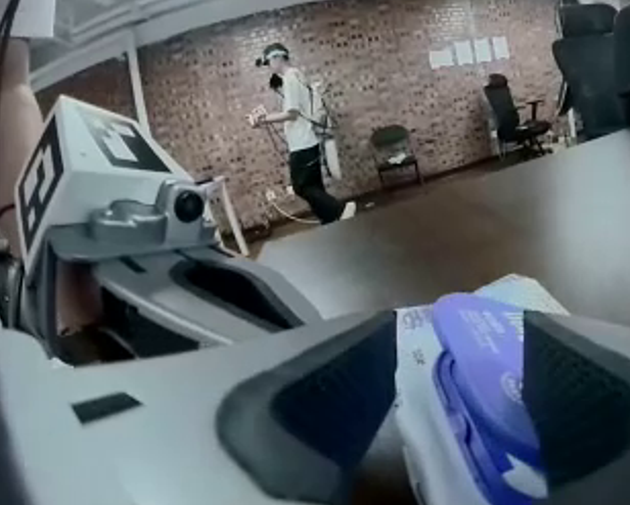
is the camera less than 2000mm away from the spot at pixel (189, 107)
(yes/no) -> no
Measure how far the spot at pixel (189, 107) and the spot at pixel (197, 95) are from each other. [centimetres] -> 16.3cm
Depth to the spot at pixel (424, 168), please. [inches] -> 137.1in
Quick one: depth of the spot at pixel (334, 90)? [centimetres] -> 323.5cm
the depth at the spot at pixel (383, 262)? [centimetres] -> 34.9cm
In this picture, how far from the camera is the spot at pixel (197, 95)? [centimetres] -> 334.8cm
